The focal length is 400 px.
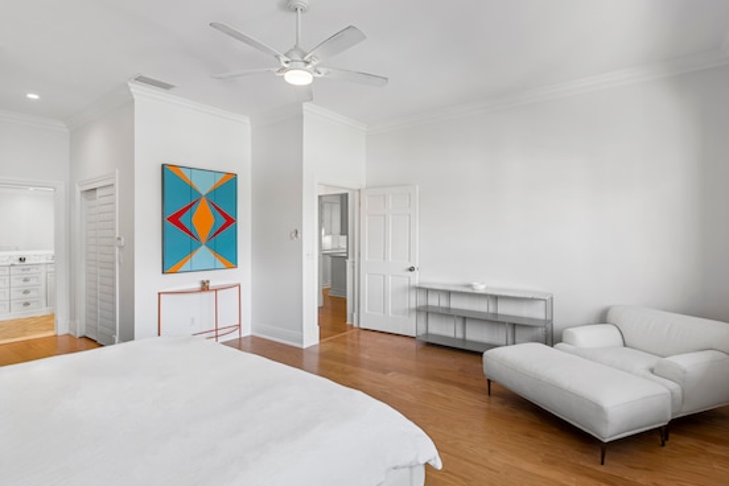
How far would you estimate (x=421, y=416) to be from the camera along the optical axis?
9.64 feet

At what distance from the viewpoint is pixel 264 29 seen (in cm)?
305

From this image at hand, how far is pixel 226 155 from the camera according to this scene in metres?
5.13

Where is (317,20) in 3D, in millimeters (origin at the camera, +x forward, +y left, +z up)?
(2899, 339, 1612)

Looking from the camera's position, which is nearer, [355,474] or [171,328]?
[355,474]

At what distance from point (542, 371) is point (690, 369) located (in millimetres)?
935

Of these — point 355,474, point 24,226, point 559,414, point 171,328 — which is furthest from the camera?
point 24,226

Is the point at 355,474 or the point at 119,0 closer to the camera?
the point at 355,474

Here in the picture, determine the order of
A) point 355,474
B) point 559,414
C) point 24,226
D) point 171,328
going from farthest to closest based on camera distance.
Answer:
point 24,226 → point 171,328 → point 559,414 → point 355,474

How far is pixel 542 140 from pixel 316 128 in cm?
265

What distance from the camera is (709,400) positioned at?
2659mm

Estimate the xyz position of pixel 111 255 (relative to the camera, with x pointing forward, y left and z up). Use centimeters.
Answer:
(467, 296, -15)

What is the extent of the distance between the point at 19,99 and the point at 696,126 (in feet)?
22.9

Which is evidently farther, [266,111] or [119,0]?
[266,111]

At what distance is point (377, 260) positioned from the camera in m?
5.55

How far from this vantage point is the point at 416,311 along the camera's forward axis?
505cm

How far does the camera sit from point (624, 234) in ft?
12.6

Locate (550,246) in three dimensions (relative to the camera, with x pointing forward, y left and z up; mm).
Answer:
(4277, -2020, -37)

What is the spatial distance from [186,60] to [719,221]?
490 cm

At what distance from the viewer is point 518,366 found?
293 cm

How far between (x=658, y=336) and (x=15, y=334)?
753 centimetres

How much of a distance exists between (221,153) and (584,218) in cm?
431

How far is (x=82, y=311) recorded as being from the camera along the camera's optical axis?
528cm
